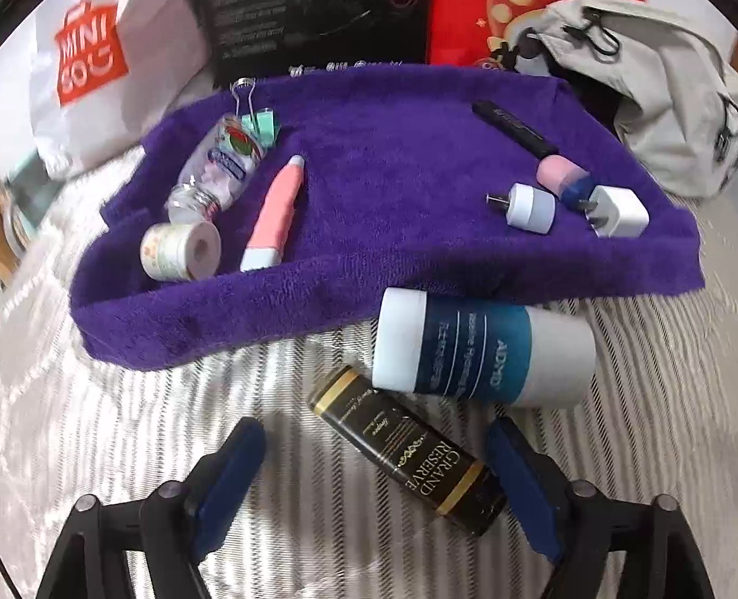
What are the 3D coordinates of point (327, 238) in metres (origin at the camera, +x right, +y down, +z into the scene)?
(-0.020, -0.030, 0.156)

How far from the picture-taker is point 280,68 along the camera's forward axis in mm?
261

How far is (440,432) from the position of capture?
103mm

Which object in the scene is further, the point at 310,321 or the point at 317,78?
the point at 317,78

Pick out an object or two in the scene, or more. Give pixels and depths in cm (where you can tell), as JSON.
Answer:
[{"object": "white charger", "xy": [620, 211], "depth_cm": 13.5}, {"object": "pink pen", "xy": [275, 214], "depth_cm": 15.2}, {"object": "black bottle", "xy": [412, 449], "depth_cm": 10.0}, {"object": "tape roll", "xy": [181, 252], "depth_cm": 12.5}, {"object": "green binder clip", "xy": [262, 124], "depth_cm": 19.8}, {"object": "clear bottle", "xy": [219, 172]}]

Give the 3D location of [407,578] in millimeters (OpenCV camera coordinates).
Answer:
(13, 95, 82)

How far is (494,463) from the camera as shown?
0.095 metres

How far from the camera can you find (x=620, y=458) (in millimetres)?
97

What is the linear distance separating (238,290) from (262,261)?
34 mm

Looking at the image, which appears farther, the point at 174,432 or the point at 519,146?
the point at 519,146

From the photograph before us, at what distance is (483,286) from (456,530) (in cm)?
9.0

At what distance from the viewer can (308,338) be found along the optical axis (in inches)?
5.26

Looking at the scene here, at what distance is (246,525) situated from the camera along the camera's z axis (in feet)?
0.306

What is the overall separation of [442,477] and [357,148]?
19.1cm

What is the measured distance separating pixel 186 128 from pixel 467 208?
8.53 inches

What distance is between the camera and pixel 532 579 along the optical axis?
0.076 m

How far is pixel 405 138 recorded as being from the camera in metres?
0.205

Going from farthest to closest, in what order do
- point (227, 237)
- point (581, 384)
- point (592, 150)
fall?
point (592, 150)
point (227, 237)
point (581, 384)
